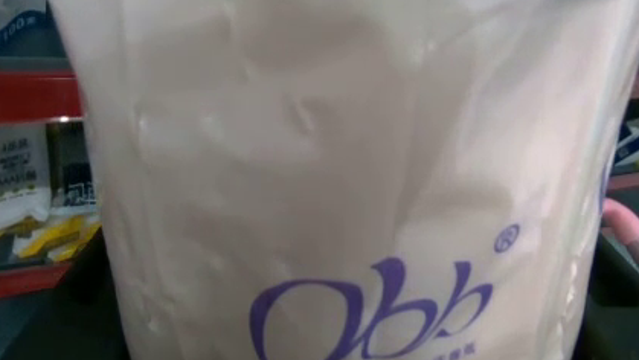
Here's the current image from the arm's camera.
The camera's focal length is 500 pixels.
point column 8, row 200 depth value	24.1 inches
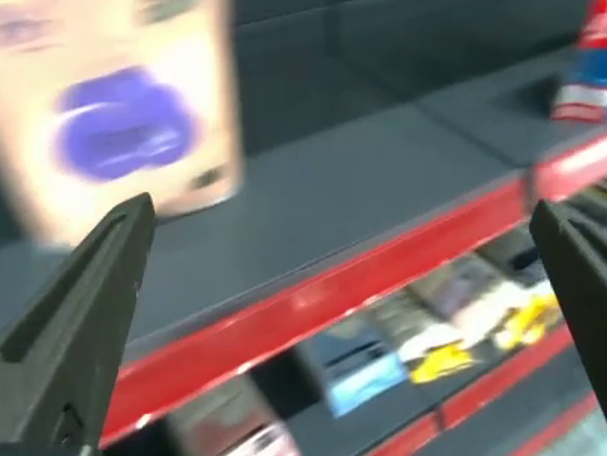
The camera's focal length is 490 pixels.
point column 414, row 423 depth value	26.8 inches
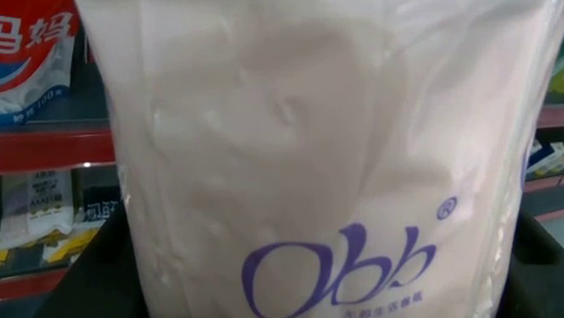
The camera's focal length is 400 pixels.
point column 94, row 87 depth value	15.2 inches
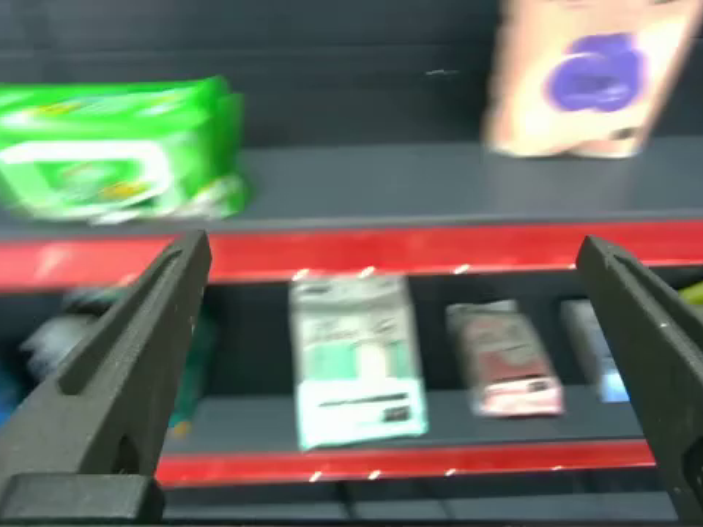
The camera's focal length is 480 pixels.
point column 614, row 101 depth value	17.1 inches
